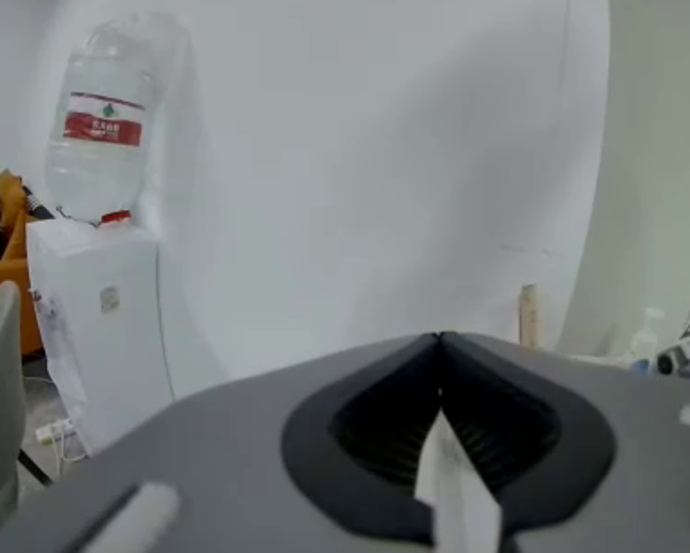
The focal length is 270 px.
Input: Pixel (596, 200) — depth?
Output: 43.6 cm
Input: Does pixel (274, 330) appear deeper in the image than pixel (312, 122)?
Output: yes
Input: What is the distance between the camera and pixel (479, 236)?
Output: 42.8 cm
